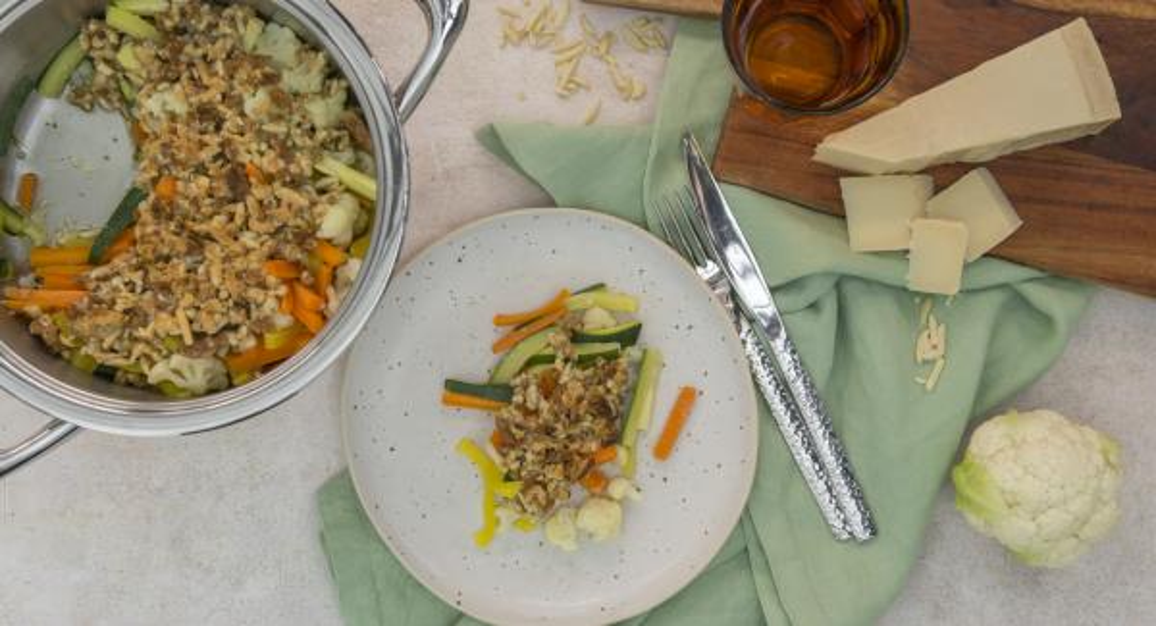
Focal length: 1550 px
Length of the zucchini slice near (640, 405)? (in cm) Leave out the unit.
7
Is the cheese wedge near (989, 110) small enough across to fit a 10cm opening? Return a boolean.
True
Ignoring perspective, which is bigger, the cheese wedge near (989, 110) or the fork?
fork
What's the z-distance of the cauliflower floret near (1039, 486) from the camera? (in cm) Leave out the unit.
80
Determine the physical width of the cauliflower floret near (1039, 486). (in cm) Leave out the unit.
8
